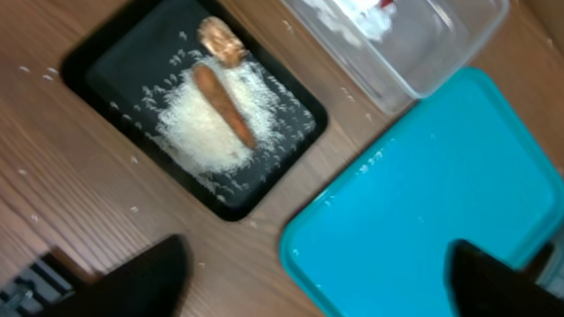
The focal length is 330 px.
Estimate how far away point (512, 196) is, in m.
0.526
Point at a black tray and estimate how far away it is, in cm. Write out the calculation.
Position in the image: (119, 63)
Endpoints: (114, 16), (280, 176)
Apparent span = √((280 - 114)² + (176 - 16)²) = 231 px
True span ≈ 28.2 cm
Distance from the camera = focal length × true span / apparent span = 330 × 28.2 / 231 = 40.3 cm
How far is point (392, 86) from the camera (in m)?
0.477
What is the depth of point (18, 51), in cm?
37.0
